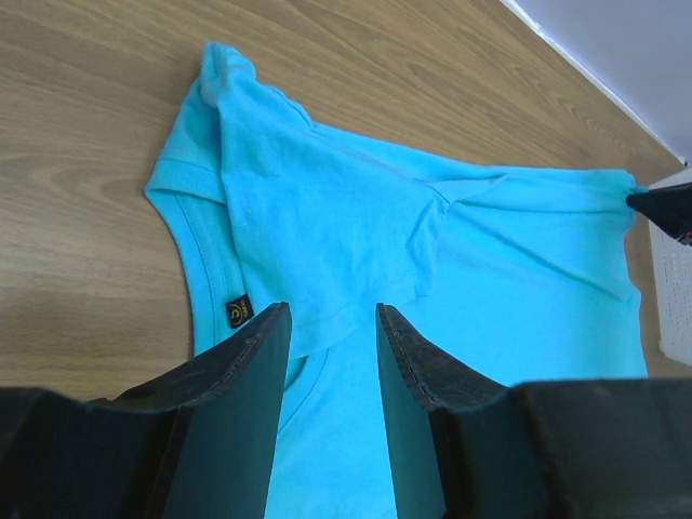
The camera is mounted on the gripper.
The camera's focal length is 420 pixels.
In inches, what are the coordinates of the small dark label in a camera-aligned frame (x right, y forward, z up) whose origin is the gripper's fingertip point?
(-2.4, 4.3, -0.4)

